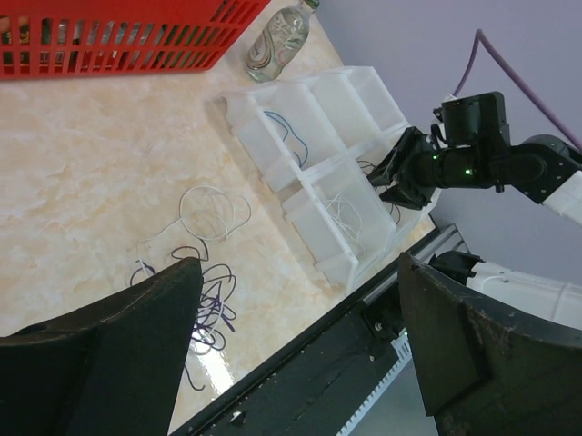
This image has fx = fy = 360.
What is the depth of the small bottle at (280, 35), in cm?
55.8
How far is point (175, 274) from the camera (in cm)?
12.0
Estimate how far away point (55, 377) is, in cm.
6.1
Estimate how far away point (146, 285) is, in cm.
10.7
